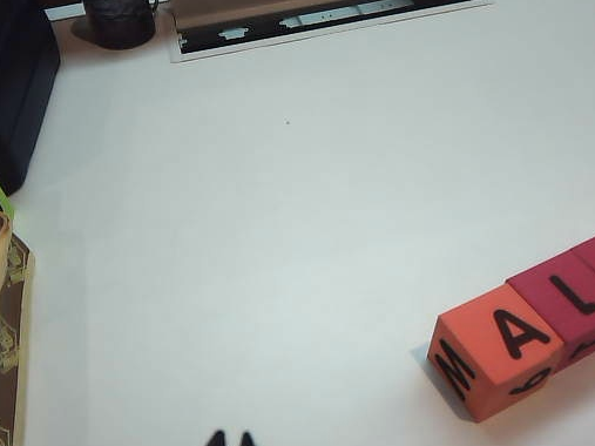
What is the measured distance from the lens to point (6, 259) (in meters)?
0.377

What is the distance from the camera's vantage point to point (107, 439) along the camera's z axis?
327 millimetres

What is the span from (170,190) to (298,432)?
250 mm

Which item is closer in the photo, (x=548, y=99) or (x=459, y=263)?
(x=459, y=263)

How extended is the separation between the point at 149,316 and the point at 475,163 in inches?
12.16

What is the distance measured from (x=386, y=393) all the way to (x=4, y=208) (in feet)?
1.134

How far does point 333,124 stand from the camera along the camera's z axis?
0.532 metres

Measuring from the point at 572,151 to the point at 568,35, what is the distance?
0.682ft

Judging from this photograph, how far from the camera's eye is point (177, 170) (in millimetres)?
498

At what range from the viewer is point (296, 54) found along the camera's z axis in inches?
24.62

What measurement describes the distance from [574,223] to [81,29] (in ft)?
2.036

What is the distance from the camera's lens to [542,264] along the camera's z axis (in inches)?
13.30

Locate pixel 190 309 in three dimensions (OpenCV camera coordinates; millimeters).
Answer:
(-79, 64, 391)

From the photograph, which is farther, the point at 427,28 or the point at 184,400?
the point at 427,28

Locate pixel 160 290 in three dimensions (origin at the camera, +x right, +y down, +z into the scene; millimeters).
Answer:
(-105, 52, 404)

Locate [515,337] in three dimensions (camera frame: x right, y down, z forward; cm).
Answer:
(12.3, 6.5, 30.3)

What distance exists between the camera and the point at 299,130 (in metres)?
0.529

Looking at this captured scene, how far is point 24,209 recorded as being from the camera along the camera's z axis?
0.473 metres

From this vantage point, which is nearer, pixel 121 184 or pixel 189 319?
pixel 189 319

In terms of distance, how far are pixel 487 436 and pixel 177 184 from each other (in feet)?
1.057

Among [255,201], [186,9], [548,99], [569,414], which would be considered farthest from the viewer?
[186,9]

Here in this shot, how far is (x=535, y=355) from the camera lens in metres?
0.296

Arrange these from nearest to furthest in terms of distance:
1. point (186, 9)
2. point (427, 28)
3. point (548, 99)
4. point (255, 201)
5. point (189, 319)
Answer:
point (189, 319) → point (255, 201) → point (548, 99) → point (427, 28) → point (186, 9)
